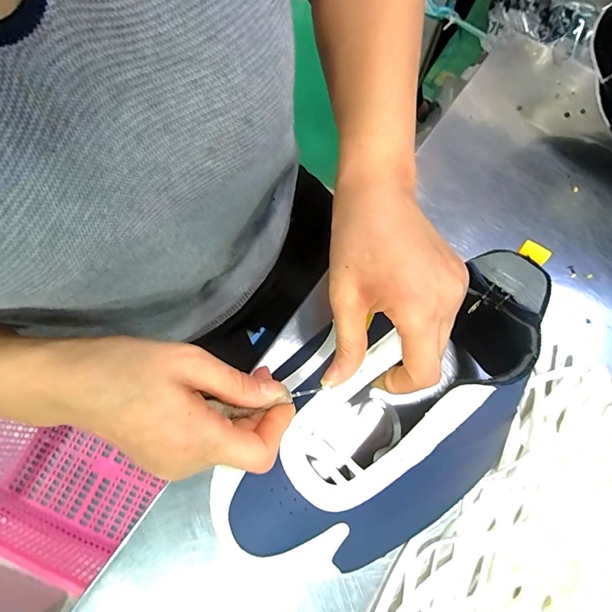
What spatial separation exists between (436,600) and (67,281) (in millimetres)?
294

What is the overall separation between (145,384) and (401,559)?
0.696ft

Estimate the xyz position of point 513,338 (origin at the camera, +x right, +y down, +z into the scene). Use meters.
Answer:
(0.134, 0.021, 0.248)

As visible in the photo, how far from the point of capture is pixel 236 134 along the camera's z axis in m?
0.183

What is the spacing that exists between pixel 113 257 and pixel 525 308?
0.245 metres

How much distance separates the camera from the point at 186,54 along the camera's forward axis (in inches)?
6.12

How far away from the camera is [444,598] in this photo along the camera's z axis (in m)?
0.252

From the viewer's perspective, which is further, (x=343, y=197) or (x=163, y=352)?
(x=343, y=197)

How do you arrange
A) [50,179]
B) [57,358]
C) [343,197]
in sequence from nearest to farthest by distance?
[50,179] < [57,358] < [343,197]

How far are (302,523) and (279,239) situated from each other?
10.36 inches

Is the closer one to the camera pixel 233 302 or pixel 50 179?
pixel 50 179

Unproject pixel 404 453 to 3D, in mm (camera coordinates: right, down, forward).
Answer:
(58, 87, 226)

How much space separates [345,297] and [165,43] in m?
0.147

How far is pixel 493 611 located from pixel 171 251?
0.305 meters

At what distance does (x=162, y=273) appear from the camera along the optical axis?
0.793 feet

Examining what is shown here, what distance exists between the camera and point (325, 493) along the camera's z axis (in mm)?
235

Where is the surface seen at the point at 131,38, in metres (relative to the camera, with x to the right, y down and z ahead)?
(-0.066, -0.101, 0.144)

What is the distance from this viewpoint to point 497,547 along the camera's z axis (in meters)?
0.262

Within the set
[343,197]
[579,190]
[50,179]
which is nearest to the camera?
[50,179]

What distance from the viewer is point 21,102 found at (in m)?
0.137

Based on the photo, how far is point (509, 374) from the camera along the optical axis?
0.226 m

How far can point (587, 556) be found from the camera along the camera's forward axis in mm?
253

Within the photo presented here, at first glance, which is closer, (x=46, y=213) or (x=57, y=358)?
(x=46, y=213)
